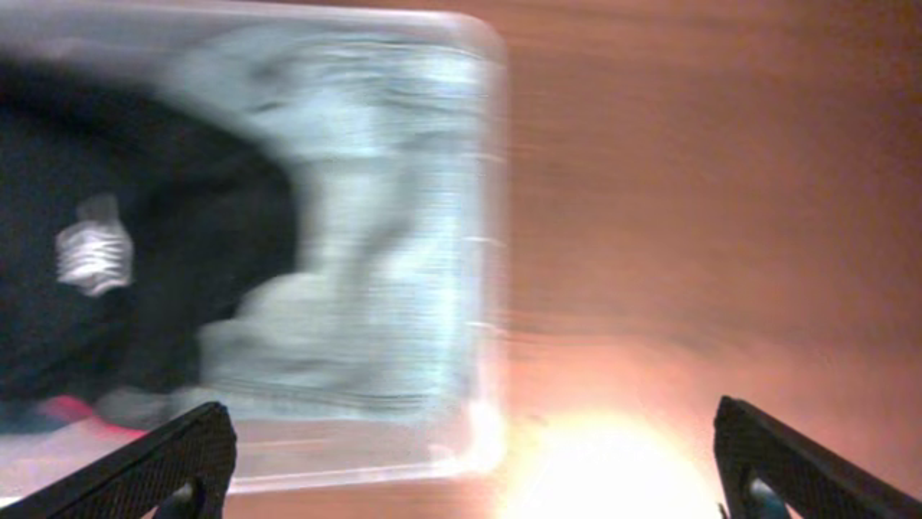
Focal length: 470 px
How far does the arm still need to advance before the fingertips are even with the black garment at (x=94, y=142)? 18.7cm
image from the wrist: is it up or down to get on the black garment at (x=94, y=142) Up
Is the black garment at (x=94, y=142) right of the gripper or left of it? Left
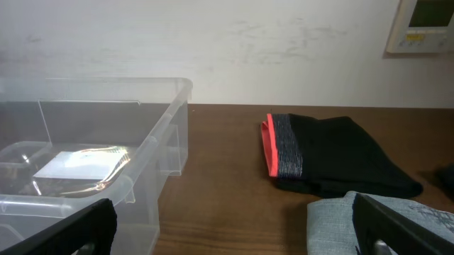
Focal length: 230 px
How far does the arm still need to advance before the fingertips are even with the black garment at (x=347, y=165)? 22.7cm
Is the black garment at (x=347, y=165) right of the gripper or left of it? Right
